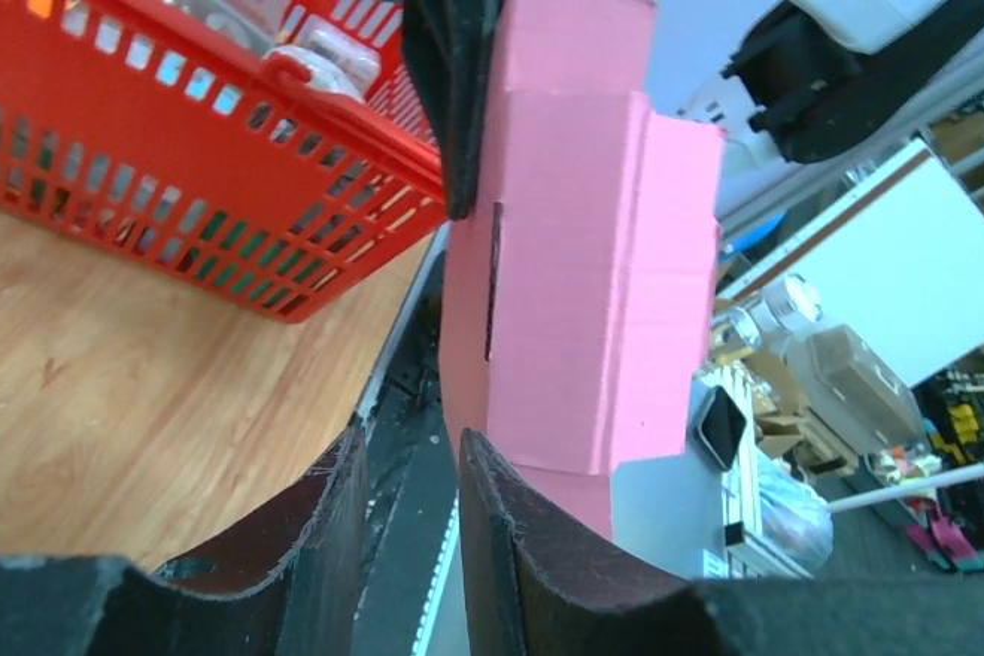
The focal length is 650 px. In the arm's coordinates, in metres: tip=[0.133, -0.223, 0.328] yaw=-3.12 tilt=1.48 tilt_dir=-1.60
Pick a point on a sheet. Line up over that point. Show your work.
Sheet: at (579, 285)
Going straight down, the gripper lands at: (116, 642)
Gap right in the picture ≈ 0.016 m
Gap up in the picture ≈ 0.024 m
Picture right, in the arm's axes = (cos(yaw), sin(yaw)) = (cos(-3.12), sin(-3.12)) = (-1.000, -0.022)
Picture up, in the arm's axes = (-sin(yaw), cos(yaw)) = (0.022, -1.000)
Move = gap right × picture right + gap up × picture up = 0.016 × (-1.000, -0.022) + 0.024 × (0.022, -1.000) = (-0.015, -0.024) m
Target = tip + move = (0.133, -0.223) + (-0.015, -0.024) = (0.118, -0.247) m
Distance to move = √((-0.015)² + (-0.024)²) = 0.028 m
Lined up to begin with (within 0.02 m)? 0.028 ≥ 0.02, so no
